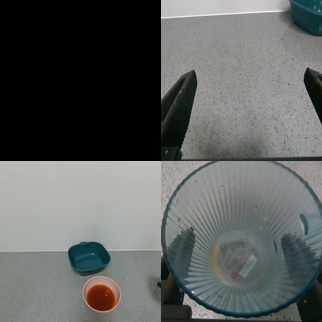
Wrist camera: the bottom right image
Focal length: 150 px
quick q: the spot at (x=319, y=174) under 20 cm from the cam?
A. No
B. Yes
Answer: A. No
How far off is the spot at (x=312, y=172) from whoever took this picture?
A. 12 cm
B. 26 cm
C. 38 cm
D. 18 cm
Answer: B. 26 cm
What depth does the camera see the spot at (x=276, y=314) at?
A. 20 cm
B. 41 cm
Answer: A. 20 cm
Say which is nearer to the lens: the spot at (x=193, y=311) or the spot at (x=178, y=183).
A. the spot at (x=193, y=311)
B. the spot at (x=178, y=183)
Answer: A. the spot at (x=193, y=311)
How far apart, point to point, are the spot at (x=319, y=174) and the spot at (x=178, y=183)?
A. 24 cm
B. 15 cm
Answer: A. 24 cm
Guess how far the spot at (x=209, y=312) is from the lens.
A. 19 cm
B. 5 cm
C. 2 cm
D. 10 cm
Answer: A. 19 cm
